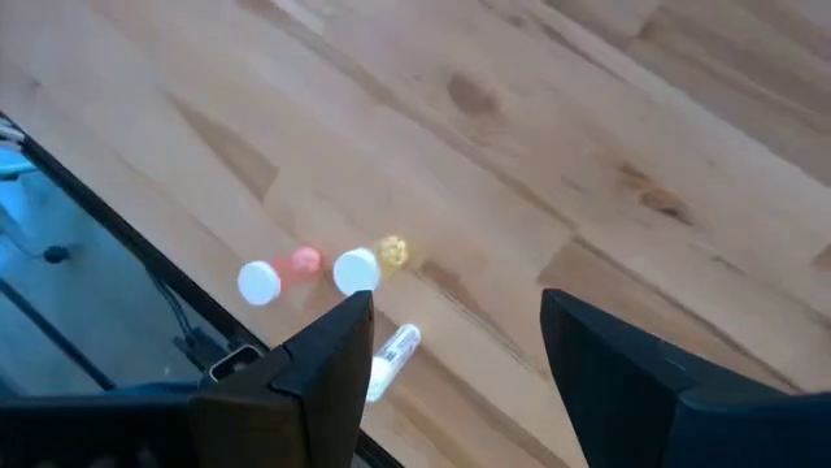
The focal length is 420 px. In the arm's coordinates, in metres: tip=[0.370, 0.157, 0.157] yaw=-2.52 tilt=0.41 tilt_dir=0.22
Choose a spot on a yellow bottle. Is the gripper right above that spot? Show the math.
Yellow bottle: at (366, 264)
Going straight down, the gripper lands at: (539, 216)
Offset right in the picture ≈ -0.083 m
Offset up in the picture ≈ -0.023 m
Picture right, in the arm's axes = (cos(yaw), sin(yaw)) = (cos(-2.52), sin(-2.52)) = (-0.813, -0.582)
Picture up, in the arm's axes = (-sin(yaw), cos(yaw)) = (0.582, -0.813)
Move = offset right × picture right + offset up × picture up = -0.083 × (-0.813, -0.582) + (-0.023) × (0.582, -0.813) = (0.054, 0.067) m
New position = tip + move = (0.370, 0.157) + (0.054, 0.067) = (0.424, 0.224) m
Distance to move = √(0.054² + 0.067²) = 0.086 m
Lined up (within 0.02 m)? 0.086 ≥ 0.02, so no
